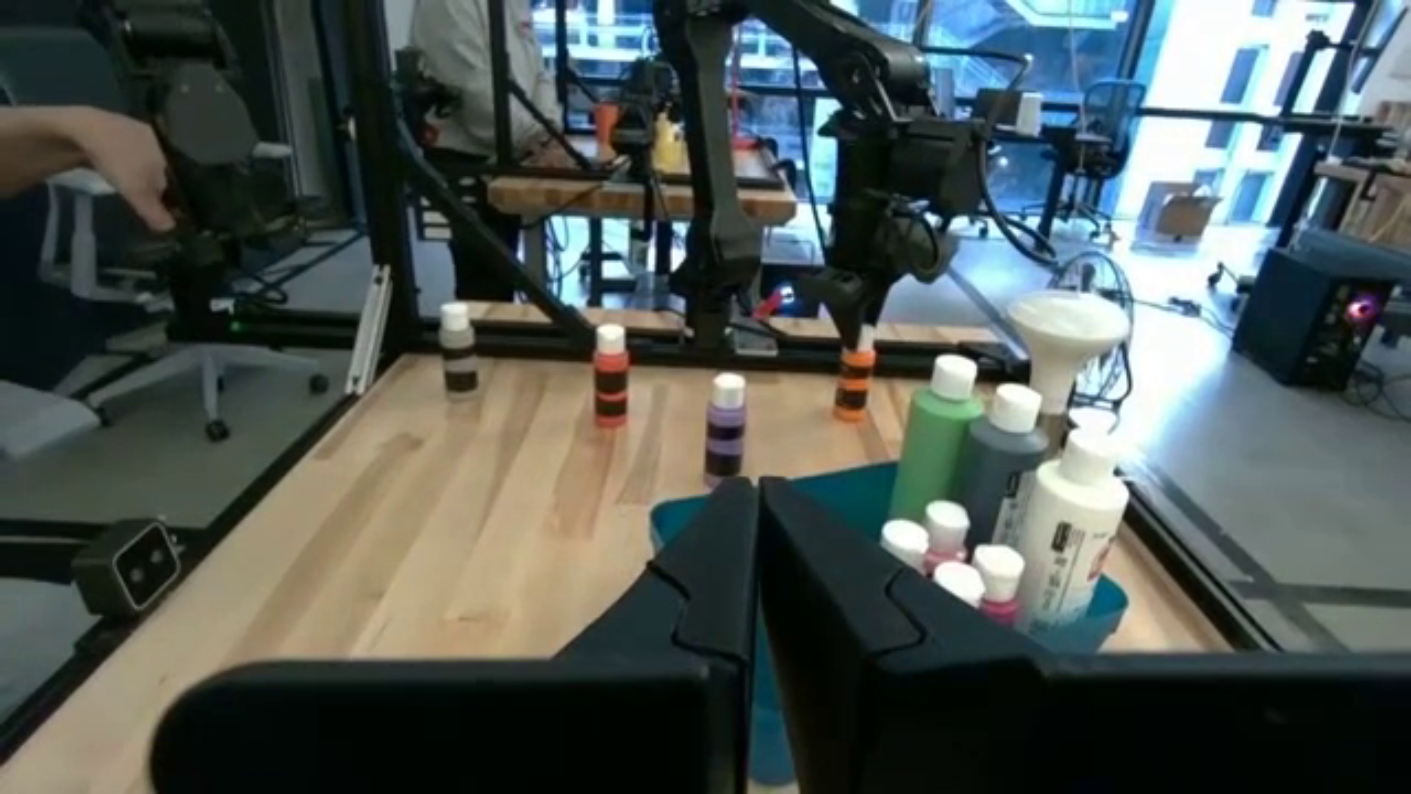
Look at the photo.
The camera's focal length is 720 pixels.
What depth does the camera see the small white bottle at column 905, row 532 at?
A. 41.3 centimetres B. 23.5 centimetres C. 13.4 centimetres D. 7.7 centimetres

A. 41.3 centimetres

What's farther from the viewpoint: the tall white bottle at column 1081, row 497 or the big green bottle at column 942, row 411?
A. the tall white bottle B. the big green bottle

B. the big green bottle

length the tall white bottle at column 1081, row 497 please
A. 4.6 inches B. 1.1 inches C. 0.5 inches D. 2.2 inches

A. 4.6 inches

